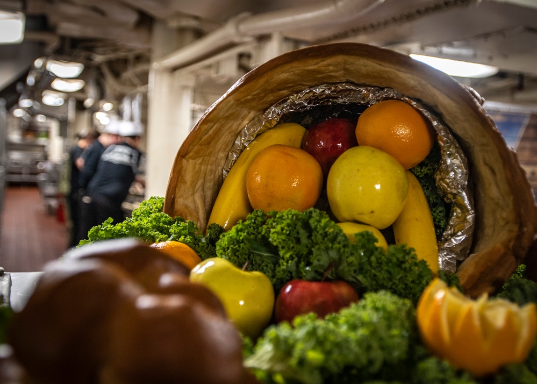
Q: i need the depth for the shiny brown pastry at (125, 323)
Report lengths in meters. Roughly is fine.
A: Roughly 0.45 meters.
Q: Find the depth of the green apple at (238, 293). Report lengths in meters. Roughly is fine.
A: Roughly 0.60 meters.
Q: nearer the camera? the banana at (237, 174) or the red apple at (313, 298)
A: The red apple.
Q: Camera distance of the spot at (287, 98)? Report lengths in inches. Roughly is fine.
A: Roughly 30 inches.
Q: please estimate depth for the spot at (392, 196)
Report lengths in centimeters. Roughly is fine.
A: Roughly 67 centimeters.
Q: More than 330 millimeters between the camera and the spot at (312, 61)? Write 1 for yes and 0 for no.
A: 1
